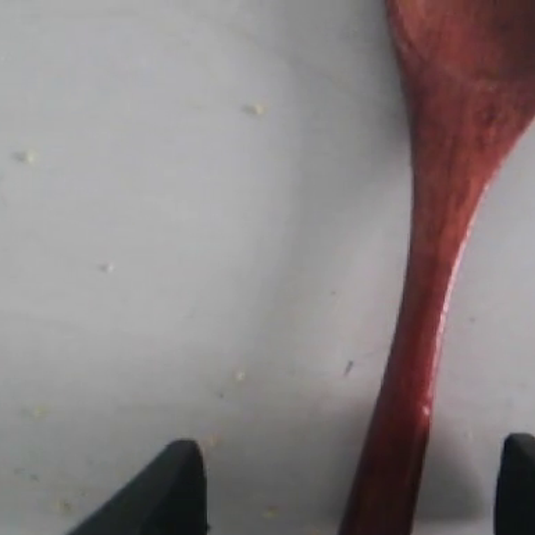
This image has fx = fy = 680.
fingertips to the wooden spoon at <482, 63>: 75 mm
